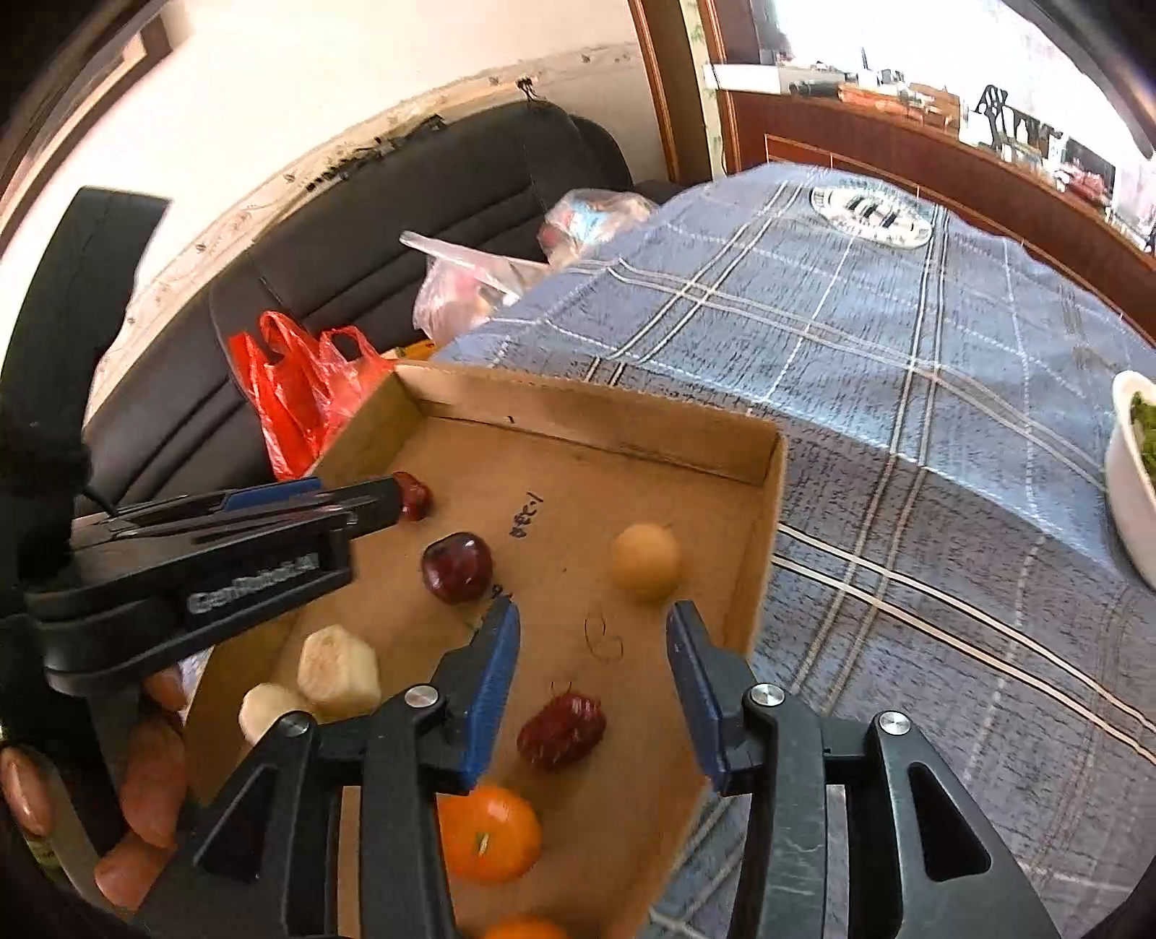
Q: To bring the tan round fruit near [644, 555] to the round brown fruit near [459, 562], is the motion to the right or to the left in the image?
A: left
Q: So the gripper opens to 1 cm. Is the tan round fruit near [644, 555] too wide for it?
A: yes
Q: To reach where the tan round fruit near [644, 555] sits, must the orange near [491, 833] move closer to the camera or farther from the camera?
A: farther
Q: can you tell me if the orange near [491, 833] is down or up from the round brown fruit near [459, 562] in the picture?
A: down
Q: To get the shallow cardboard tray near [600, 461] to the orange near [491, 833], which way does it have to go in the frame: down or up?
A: down
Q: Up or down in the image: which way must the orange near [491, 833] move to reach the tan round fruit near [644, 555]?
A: up
